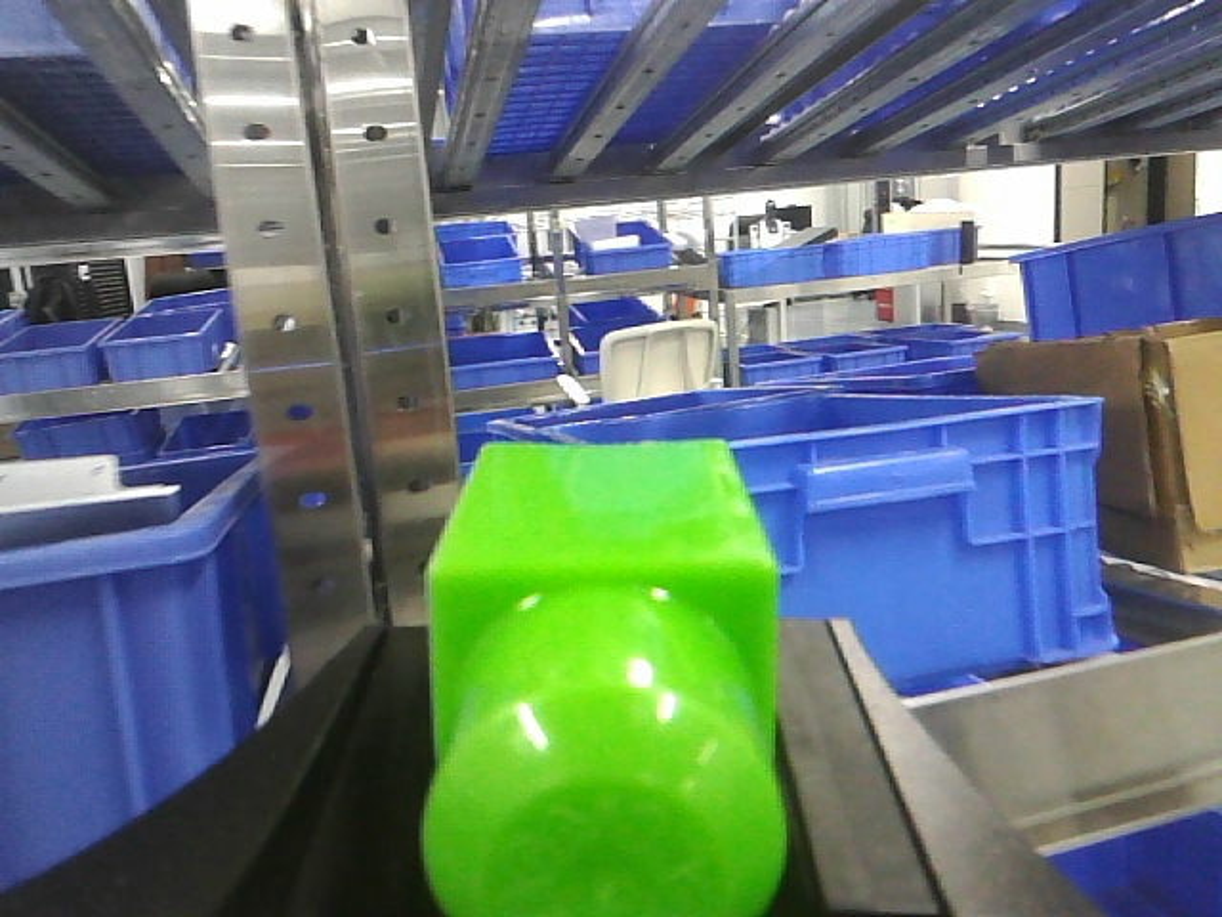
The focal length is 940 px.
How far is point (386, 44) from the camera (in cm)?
48.1
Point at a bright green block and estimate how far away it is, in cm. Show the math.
Location: (596, 554)
Opposite edges: (430, 678), (776, 678)
Size in the image = 776 − 430 = 346 px
Real size ≈ 3.1 cm
Depth = focal length × real size / size in the image = 940 × 3.1 / 346 = 8.4 cm
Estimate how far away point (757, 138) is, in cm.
122.0
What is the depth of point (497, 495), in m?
0.102
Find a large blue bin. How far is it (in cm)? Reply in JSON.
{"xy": [936, 505], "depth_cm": 56.6}
